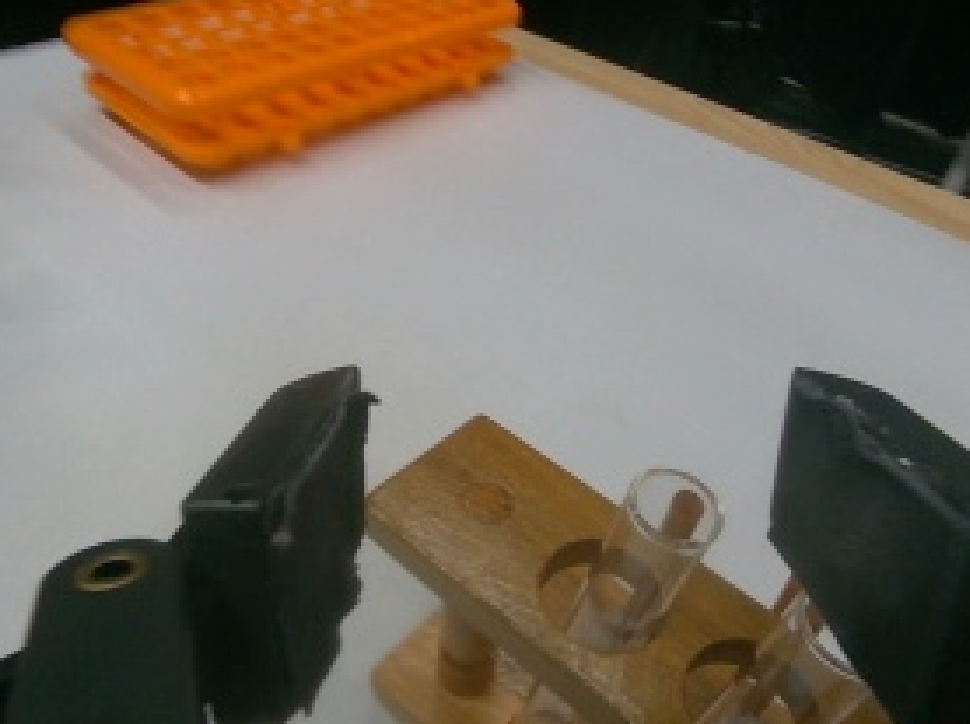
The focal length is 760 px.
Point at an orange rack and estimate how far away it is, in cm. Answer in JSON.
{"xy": [246, 68], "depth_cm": 38.2}
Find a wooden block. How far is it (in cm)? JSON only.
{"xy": [485, 515], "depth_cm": 14.3}
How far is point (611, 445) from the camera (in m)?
0.28
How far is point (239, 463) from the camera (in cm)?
7.5
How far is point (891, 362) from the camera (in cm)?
32.2
